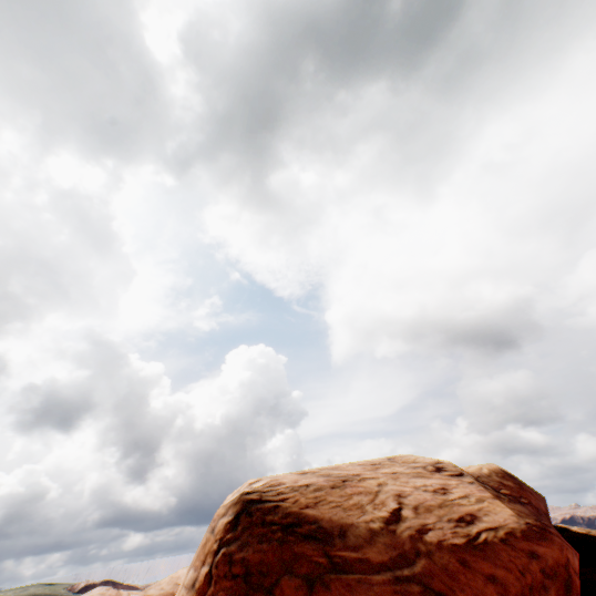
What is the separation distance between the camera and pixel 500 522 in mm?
8648

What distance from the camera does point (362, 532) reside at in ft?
26.2

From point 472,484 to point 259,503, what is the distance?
22.5ft

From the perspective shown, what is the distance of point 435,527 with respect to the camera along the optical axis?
8351 mm

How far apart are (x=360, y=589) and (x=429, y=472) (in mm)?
6175

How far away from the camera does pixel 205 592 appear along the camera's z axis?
7.52 m

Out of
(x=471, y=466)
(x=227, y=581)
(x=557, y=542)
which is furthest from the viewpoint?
(x=471, y=466)

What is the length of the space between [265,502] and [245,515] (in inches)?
22.8

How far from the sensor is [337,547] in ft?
24.9

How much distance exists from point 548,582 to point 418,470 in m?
4.91

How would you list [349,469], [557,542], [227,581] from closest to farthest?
[227,581], [557,542], [349,469]

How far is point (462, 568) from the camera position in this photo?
7.30 metres

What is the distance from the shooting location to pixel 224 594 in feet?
23.7

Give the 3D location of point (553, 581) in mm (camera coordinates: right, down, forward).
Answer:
(5512, 6297, 7602)

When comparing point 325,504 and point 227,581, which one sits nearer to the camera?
point 227,581

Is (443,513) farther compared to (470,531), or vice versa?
(443,513)

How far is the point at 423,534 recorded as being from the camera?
805cm

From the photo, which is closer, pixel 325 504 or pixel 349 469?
pixel 325 504

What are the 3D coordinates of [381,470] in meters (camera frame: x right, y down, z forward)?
(2.97, 6.47, 12.55)

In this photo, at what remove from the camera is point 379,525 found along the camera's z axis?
820 cm

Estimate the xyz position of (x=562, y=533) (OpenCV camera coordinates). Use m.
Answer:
(13.81, 12.76, 18.63)

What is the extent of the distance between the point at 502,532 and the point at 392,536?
2.67 meters

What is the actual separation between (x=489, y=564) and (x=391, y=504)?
2.41 meters
